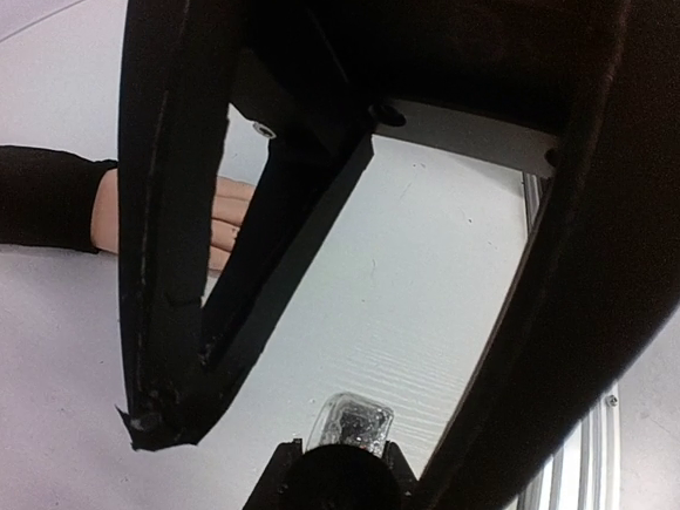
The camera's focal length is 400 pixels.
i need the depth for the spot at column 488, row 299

The spot at column 488, row 299 sits 31.4 cm from the camera.

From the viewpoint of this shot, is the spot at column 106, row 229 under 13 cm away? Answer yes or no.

No.

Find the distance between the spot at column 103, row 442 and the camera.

As far as I can tell, the spot at column 103, row 442 is 17.5 cm from the camera.

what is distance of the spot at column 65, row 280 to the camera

From the viewpoint of this photo, the spot at column 65, row 280 is 21.9 cm away.

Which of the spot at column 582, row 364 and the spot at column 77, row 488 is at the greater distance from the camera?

Of the spot at column 582, row 364 and the spot at column 77, row 488, the one farther from the camera is the spot at column 77, row 488.

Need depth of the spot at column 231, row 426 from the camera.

The spot at column 231, row 426 has a depth from the camera of 20.4 cm.

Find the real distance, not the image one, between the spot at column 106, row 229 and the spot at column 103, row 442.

The distance separating the spot at column 106, row 229 and the spot at column 103, row 442 is roughly 12.7 cm.

